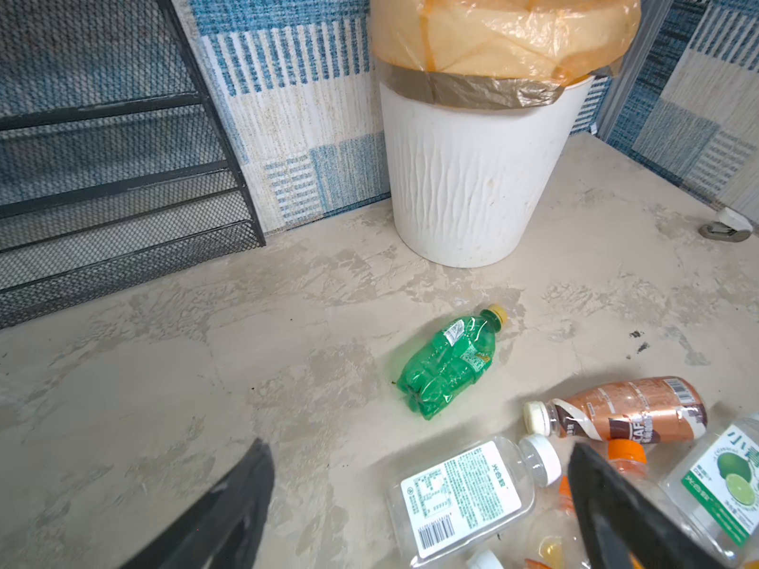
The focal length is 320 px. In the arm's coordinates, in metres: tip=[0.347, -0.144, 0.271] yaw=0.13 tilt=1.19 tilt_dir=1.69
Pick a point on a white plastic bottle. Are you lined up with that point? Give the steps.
White plastic bottle: at (464, 494)
Going straight down, the gripper lands at: (413, 532)
Gap right in the image ≈ 0.043 m
Gap up in the image ≈ 0.024 m
Image right, in the arm's axes = (cos(yaw), sin(yaw)) = (cos(0.13), sin(0.13)) = (0.992, 0.130)
Image up, in the arm's axes = (-sin(yaw), cos(yaw)) = (-0.130, 0.992)
Move = gap right · image right + gap up · image up = 0.043 · (0.992, 0.130) + 0.024 · (-0.130, 0.992) = (0.040, 0.029) m
Goal = tip + move = (0.347, -0.144) + (0.040, 0.029) = (0.387, -0.115) m
Length of the move = √(0.040² + 0.029²) = 0.049 m
Lined up (within 0.02 m)? 0.049 ≥ 0.02, so no
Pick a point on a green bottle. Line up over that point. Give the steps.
Green bottle: at (452, 362)
Going straight down, the gripper lands at: (413, 532)
Gap right in the image ≈ 0.041 m
Gap up in the image ≈ 0.139 m
Image right, in the arm's axes = (cos(yaw), sin(yaw)) = (cos(0.13), sin(0.13)) = (0.992, 0.130)
Image up, in the arm's axes = (-sin(yaw), cos(yaw)) = (-0.130, 0.992)
Move = gap right · image right + gap up · image up = 0.041 · (0.992, 0.130) + 0.139 · (-0.130, 0.992) = (0.023, 0.143) m
Goal = tip + move = (0.347, -0.144) + (0.023, 0.143) = (0.370, -0.001) m
Length of the move = √(0.023² + 0.143²) = 0.145 m
Lined up before the move (within 0.02 m)? 0.145 ≥ 0.02, so no
